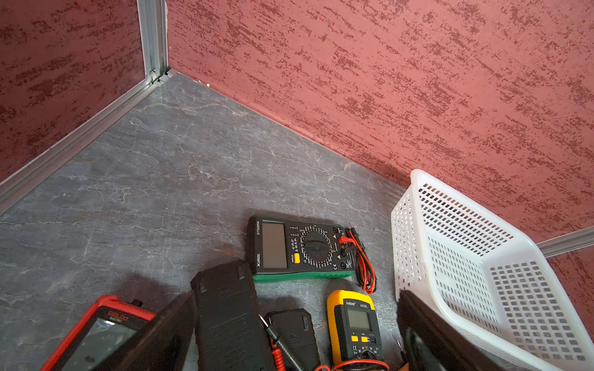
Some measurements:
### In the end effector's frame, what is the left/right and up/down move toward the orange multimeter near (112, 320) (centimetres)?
Left by 15.5 centimetres; down by 8.8 centimetres

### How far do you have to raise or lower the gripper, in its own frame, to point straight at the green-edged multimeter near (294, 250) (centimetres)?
Down by 12.9 centimetres

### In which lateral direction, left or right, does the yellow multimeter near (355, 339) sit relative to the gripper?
Right

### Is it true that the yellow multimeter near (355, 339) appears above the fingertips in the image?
No

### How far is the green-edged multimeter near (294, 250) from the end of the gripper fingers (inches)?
Around 8.3 inches

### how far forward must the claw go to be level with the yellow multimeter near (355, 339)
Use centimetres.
Around 8.7 centimetres

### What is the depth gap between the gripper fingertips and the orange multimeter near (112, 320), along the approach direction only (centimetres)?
Around 4.7 centimetres

